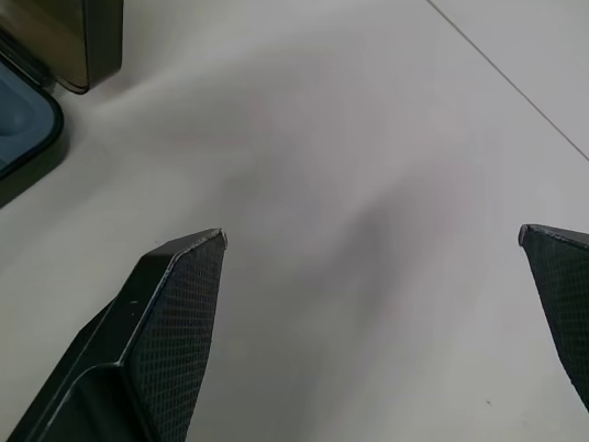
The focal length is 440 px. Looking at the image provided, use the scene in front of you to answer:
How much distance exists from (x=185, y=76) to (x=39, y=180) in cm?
6.8

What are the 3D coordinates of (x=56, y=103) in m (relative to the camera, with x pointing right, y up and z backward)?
(-0.084, 0.042, -0.155)

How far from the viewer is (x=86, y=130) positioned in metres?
0.164

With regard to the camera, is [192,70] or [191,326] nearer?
[191,326]

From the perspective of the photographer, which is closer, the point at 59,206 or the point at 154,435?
the point at 154,435

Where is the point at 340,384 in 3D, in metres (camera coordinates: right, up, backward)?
(0.016, -0.056, -0.149)

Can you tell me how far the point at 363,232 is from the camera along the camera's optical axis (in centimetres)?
17.8

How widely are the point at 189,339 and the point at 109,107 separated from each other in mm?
124

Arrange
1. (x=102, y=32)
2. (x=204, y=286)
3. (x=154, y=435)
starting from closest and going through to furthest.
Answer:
(x=154, y=435) → (x=204, y=286) → (x=102, y=32)

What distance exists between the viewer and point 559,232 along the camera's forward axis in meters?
0.087

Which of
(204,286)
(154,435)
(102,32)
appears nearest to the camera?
(154,435)

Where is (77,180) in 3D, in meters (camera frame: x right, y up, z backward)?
(-0.077, 0.014, -0.156)

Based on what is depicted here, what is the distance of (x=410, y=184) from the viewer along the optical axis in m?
0.193

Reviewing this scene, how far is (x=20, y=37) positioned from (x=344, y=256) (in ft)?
0.478

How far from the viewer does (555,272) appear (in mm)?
85

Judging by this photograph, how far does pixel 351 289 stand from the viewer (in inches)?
6.55

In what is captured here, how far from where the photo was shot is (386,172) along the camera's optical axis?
0.192m

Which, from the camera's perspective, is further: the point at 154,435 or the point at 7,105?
the point at 7,105

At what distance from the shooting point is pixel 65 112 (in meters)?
0.166

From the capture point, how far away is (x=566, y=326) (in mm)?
81

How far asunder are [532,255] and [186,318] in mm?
75

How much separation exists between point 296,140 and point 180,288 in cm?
12.0

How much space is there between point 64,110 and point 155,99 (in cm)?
3.4
